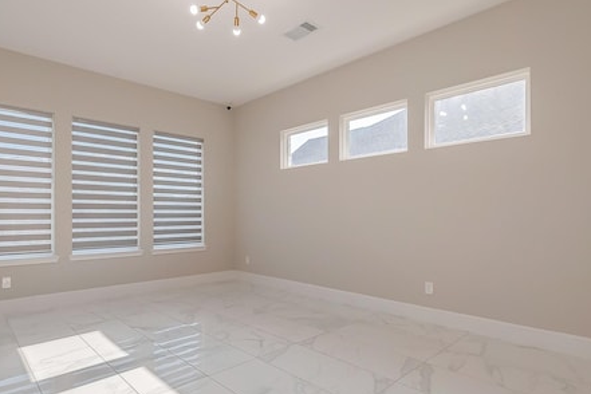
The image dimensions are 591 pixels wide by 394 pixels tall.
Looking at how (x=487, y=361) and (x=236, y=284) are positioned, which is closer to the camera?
(x=487, y=361)

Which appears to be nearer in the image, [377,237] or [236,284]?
[377,237]

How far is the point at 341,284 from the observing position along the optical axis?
14.8 feet

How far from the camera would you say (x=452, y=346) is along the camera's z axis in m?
3.10

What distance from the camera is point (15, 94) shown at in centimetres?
380

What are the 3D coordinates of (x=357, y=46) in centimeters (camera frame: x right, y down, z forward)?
(68, -172, 415)

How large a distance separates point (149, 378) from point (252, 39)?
3433 mm

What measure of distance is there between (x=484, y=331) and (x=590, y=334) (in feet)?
2.46

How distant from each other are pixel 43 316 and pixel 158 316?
128cm

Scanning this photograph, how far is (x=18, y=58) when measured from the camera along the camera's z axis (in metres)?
3.85

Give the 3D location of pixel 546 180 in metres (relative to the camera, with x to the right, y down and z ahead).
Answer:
(2.13, -0.13, 3.18)

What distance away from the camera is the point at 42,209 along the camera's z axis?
400cm

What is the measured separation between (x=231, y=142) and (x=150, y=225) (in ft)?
6.86

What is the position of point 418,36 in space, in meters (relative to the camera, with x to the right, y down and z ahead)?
(1.31, -1.73, 3.99)

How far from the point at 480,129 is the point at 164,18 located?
10.8 ft

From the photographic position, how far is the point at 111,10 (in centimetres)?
319

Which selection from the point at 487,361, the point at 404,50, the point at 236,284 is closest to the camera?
the point at 487,361

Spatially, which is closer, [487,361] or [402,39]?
[487,361]

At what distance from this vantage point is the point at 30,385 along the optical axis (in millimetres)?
2110

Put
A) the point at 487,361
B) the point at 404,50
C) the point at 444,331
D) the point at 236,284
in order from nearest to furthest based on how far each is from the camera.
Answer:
1. the point at 487,361
2. the point at 444,331
3. the point at 404,50
4. the point at 236,284

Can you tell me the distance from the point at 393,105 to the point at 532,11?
4.60ft

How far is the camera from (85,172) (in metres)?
4.38

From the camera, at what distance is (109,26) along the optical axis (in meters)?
3.45
